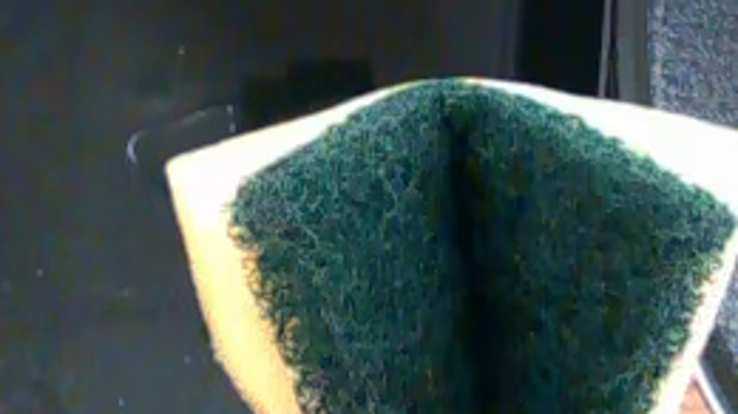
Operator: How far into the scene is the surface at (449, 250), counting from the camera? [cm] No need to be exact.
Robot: Somewhere near 9 cm.
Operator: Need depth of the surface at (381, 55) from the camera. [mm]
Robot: The camera is 220 mm from the surface at (381, 55).
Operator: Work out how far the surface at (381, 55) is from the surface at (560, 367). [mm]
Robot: Close to 150 mm.
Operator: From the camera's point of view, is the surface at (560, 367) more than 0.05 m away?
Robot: Yes.
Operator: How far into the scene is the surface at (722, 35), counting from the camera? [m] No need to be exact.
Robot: It's 0.22 m away.
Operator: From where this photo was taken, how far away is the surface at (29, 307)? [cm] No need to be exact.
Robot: That's 22 cm.
